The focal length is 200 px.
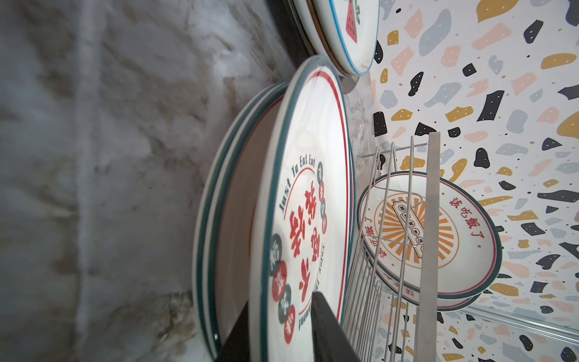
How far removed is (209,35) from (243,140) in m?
0.063

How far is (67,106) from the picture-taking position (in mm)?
65

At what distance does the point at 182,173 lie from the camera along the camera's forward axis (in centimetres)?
9.7

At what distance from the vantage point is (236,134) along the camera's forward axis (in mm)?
86

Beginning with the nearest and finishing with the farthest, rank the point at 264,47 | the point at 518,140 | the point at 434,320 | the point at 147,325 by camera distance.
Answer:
the point at 147,325
the point at 264,47
the point at 434,320
the point at 518,140

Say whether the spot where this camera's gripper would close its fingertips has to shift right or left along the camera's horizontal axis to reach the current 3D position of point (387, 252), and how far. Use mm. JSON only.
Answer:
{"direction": "right", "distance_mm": 140}

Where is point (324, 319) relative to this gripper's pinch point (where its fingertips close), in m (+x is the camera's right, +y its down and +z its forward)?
(0.015, -0.007, -0.020)

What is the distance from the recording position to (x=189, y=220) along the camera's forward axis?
4.00 inches

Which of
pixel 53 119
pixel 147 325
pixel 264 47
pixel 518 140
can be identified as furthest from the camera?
pixel 518 140

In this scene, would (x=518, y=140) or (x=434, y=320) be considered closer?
(x=434, y=320)

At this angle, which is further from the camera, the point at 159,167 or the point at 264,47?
the point at 264,47

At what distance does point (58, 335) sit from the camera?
2.59 inches

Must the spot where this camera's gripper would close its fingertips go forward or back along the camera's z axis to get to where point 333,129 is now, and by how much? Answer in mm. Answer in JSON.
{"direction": "forward", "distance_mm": 73}

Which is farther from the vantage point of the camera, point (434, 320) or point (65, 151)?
point (434, 320)

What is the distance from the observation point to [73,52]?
0.065m

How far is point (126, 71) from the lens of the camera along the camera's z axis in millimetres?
77

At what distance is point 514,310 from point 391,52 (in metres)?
0.851

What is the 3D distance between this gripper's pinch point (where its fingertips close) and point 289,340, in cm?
2.4

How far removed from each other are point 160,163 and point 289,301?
0.298 ft

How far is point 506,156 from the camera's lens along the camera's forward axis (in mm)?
418

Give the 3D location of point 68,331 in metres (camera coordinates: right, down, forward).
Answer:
(-0.073, 0.044, 0.068)

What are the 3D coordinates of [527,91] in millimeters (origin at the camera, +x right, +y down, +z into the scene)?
(414, -160, 348)

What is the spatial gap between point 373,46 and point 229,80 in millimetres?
195

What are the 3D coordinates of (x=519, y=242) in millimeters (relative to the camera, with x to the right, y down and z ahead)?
(595, 121, 516)

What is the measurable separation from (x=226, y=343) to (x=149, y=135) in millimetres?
80

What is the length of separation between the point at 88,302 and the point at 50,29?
8.3cm

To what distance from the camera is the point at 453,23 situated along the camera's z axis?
13.30 inches
